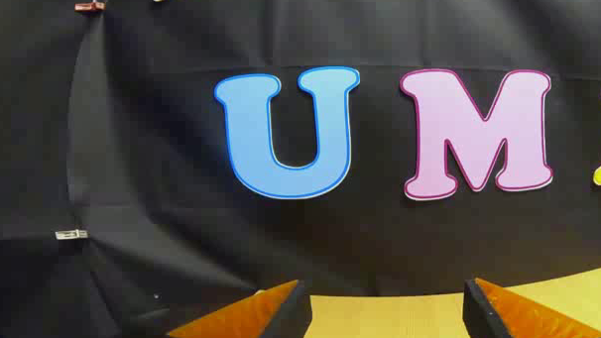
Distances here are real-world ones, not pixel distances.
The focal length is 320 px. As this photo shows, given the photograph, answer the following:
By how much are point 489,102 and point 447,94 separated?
0.10 metres

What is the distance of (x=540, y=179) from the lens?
57.3 centimetres

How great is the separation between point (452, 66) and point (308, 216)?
0.51 metres

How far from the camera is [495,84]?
1.885ft

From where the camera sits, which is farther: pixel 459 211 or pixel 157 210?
pixel 157 210

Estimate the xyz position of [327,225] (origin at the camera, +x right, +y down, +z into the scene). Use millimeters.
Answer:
(59, 150, 732)

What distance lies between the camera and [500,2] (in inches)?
21.44

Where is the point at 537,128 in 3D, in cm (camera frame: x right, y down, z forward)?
(52.3, -9.8, 56.0)

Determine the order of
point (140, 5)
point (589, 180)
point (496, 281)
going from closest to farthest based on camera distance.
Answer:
point (589, 180) → point (496, 281) → point (140, 5)

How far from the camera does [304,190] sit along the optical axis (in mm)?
699

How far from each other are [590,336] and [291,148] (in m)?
0.66

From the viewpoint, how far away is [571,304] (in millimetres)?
463

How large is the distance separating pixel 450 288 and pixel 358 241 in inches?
11.49

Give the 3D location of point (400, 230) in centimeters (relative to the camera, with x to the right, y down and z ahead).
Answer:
(22.2, 16.4, 69.1)

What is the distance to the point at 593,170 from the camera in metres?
0.53

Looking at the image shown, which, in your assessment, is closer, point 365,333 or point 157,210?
point 365,333

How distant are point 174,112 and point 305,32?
1.289ft

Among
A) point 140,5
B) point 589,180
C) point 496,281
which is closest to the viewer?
point 589,180

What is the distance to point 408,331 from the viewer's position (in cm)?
58.6

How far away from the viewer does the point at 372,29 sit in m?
0.63

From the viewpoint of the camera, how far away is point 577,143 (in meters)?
0.54

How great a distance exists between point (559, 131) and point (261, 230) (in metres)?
0.78

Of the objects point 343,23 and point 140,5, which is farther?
point 140,5
